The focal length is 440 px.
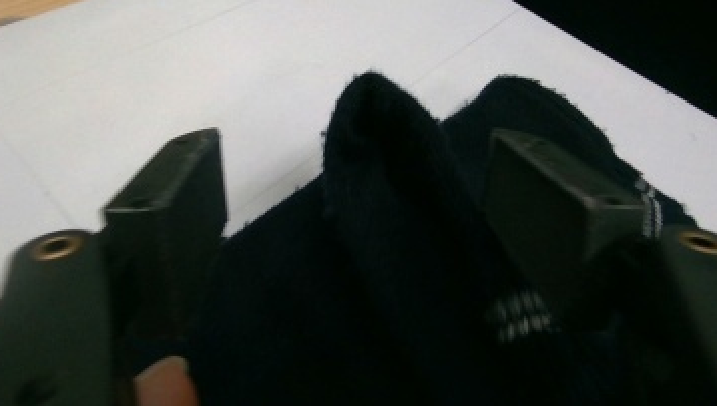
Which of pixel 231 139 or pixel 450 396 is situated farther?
pixel 231 139

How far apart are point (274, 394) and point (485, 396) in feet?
0.195

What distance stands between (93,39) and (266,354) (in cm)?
17.9

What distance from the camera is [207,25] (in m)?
0.223

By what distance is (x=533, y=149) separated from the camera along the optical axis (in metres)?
0.101

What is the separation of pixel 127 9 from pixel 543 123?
214 mm

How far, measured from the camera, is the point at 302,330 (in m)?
0.127

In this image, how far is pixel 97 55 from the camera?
0.196 metres

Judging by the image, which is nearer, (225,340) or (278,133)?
(225,340)

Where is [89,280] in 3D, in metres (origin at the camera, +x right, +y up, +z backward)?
(-0.041, -0.012, -0.063)

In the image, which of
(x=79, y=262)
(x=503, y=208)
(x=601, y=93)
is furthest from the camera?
(x=601, y=93)

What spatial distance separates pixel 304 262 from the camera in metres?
0.144

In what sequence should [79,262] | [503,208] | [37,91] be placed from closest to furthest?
[79,262] → [503,208] → [37,91]

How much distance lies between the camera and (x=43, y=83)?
18.1 centimetres

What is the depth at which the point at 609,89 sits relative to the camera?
25.8cm

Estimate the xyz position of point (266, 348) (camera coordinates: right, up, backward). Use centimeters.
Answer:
(-2.6, -4.1, -12.3)

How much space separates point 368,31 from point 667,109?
0.585ft

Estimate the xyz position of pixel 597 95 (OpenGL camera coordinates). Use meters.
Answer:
(0.135, 0.061, -0.252)

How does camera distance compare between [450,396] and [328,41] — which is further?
[328,41]

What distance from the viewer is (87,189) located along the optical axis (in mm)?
158

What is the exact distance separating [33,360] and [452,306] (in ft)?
0.350

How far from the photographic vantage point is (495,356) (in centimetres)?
12.5

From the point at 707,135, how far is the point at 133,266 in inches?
11.72
